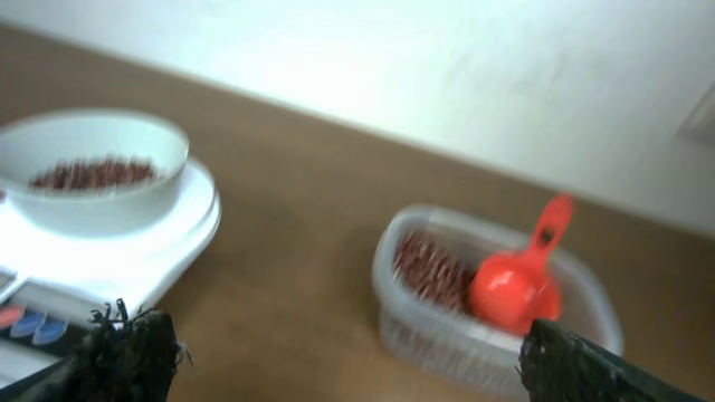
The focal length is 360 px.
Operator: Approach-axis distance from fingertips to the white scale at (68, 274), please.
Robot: Looks like 124 millimetres.
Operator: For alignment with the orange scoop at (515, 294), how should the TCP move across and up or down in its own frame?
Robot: Move 120 millimetres right and 106 millimetres down.
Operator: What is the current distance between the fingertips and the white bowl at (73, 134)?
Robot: About 315 millimetres from the white bowl at (73, 134).
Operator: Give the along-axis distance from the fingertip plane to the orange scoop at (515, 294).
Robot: Still 147 millimetres.
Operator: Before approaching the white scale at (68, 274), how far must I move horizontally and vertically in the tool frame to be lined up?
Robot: Shift 192 millimetres left and 73 millimetres down.
